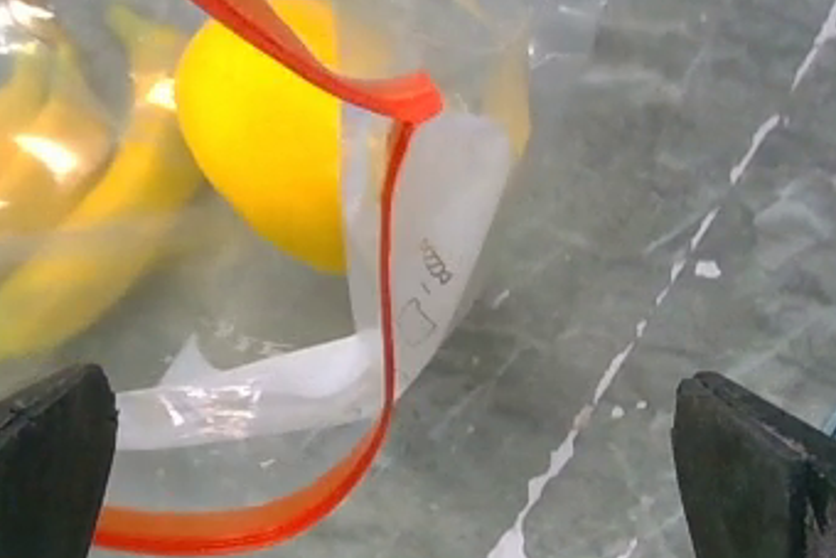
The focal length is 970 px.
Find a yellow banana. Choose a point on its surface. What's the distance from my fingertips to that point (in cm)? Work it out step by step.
Where the fingertips would meet: at (409, 382), depth ≈ 14.9 cm
Yellow banana: at (106, 242), depth ≈ 37.0 cm
Forward = object depth - fingertip depth = 37.0 - 14.9 = 22.1 cm
Right of the fingertips ≈ -12.0 cm
Down from the fingertips ≈ -2.9 cm
Distance = √(forward² + right² + down²) = √(22.1² + (-12.0)² + (-2.9)²) = 25.3 cm
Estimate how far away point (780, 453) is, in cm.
10.5
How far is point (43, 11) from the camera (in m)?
0.426
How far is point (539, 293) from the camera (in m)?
0.354
